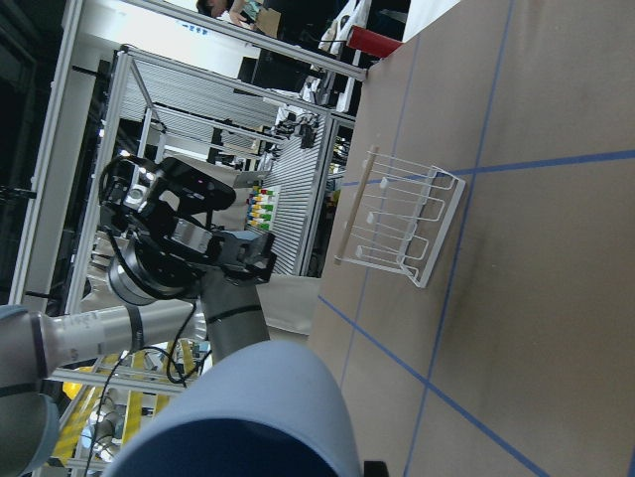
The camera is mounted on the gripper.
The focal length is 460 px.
| camera depth of the spot at pixel 551,308 | 60.0 cm |
| direct distance the spot at pixel 482,217–the spot at pixel 441,173 | 19.3 cm |
| estimated 3D distance, the spot at pixel 410,71 to the spot at pixel 262,461 | 118.3 cm |
